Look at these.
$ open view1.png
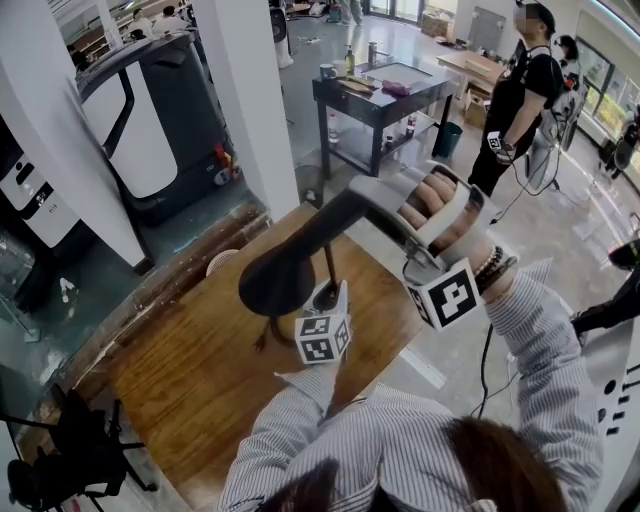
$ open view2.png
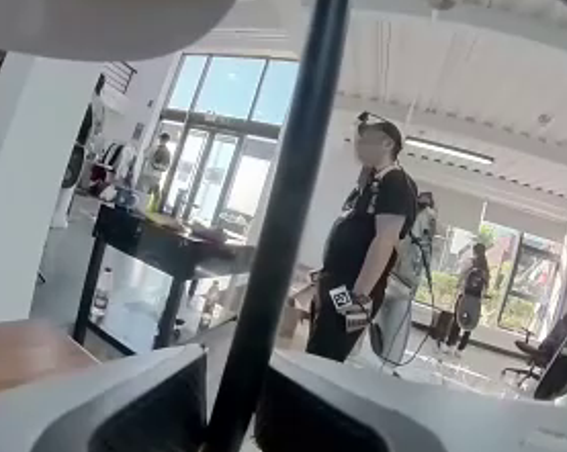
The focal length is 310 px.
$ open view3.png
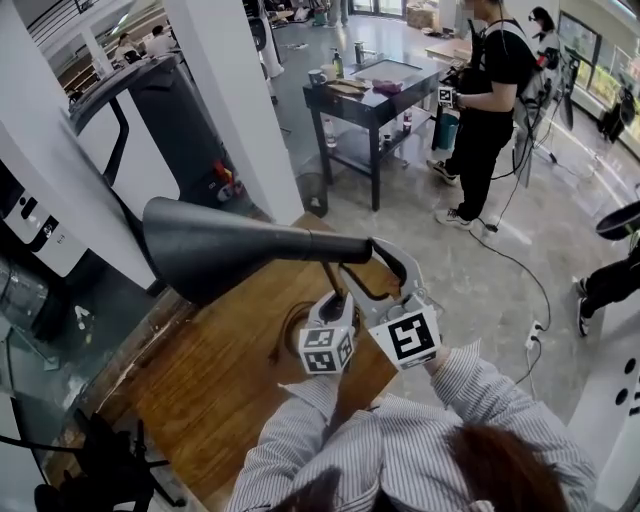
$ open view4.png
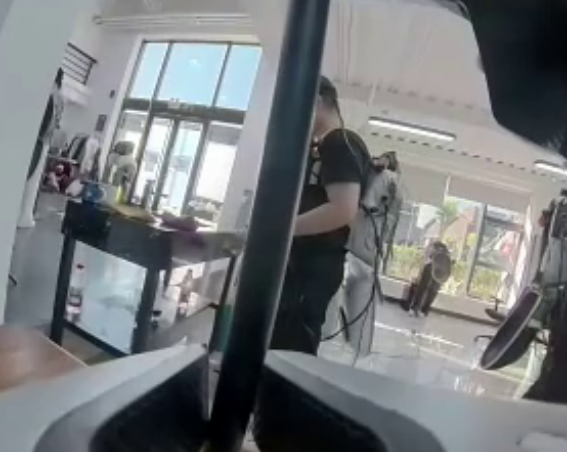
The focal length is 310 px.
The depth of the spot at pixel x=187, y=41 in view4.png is 6.37 m.
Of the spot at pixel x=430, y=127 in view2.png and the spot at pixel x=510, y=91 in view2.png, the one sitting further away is the spot at pixel x=430, y=127 in view2.png.
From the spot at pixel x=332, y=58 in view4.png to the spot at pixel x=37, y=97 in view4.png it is 3.35 m.
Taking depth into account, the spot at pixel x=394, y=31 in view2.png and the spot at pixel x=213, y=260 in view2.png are 2.57 m apart.
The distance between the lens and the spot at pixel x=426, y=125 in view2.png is 3.71 m.
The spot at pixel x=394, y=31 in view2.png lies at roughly 2.43 m from the camera.
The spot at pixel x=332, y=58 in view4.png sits 3.30 m from the camera.
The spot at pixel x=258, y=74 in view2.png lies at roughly 6.55 m from the camera.
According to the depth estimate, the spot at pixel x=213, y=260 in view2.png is 1.20 m from the camera.
